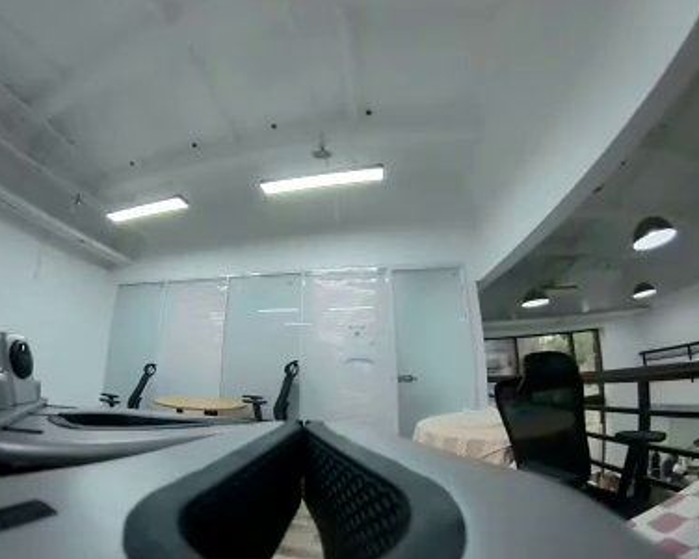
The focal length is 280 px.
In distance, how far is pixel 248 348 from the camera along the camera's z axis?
3243 mm

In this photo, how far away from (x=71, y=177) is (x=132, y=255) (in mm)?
1624

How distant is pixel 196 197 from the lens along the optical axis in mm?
3746

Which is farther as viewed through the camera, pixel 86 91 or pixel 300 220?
pixel 300 220

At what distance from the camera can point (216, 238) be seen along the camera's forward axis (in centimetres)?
392.0

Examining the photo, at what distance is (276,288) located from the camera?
3.524m

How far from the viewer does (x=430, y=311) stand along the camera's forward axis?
10.953 ft

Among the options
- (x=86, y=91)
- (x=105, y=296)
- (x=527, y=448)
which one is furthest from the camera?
(x=105, y=296)

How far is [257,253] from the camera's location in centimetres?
372.9

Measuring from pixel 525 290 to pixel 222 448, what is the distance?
5969mm

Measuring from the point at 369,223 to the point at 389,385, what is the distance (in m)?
2.096

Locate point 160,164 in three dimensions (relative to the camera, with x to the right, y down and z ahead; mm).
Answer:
(-2475, -1596, 3102)

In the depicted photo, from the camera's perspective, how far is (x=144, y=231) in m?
4.013

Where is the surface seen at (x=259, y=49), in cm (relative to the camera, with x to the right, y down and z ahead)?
(-74.2, -211.0, 205.6)

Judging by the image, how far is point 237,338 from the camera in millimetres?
3283

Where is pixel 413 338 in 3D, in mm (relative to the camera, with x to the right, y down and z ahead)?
(761, 691, 3246)

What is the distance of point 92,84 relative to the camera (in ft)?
6.109

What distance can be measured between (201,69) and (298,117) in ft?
3.657

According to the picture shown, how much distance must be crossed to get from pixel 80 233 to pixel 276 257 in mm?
2925

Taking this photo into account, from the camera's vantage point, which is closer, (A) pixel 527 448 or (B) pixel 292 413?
(A) pixel 527 448

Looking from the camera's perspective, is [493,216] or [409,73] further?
[493,216]

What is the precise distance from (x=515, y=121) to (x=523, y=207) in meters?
0.774

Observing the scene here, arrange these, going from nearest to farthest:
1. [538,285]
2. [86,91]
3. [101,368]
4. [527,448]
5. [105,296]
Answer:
1. [527,448]
2. [86,91]
3. [101,368]
4. [105,296]
5. [538,285]
